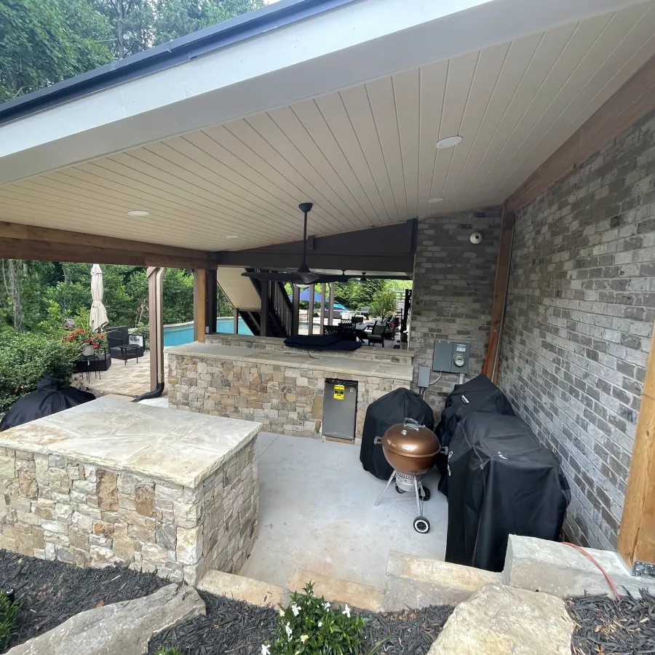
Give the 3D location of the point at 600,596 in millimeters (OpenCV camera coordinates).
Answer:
(1293, 1276, 1675)

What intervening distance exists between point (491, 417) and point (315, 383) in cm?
233

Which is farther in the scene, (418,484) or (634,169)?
(418,484)

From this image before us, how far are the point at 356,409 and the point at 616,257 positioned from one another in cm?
321

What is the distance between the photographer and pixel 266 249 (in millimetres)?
6035

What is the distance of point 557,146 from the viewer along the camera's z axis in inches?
108

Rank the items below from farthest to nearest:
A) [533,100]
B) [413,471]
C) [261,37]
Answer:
[413,471], [533,100], [261,37]

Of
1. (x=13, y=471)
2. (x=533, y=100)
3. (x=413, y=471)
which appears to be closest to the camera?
(x=533, y=100)

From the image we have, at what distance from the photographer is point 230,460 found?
7.85ft

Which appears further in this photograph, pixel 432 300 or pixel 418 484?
pixel 432 300

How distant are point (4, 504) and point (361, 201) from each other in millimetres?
3889

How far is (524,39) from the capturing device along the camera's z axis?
1399mm

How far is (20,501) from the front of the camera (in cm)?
238

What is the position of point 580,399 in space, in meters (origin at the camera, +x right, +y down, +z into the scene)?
(1.72, 0.49, 2.41)

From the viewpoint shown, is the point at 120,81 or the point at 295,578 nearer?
the point at 120,81

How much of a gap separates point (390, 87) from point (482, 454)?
7.18ft

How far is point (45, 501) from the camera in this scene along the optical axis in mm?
2332

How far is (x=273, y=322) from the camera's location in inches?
368

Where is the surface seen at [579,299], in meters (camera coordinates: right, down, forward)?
(1.80, -0.20, 2.52)

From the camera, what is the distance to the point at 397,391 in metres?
3.93

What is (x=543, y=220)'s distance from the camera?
344cm

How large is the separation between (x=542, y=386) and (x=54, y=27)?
12.9 metres

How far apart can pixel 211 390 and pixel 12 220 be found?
3.03 metres
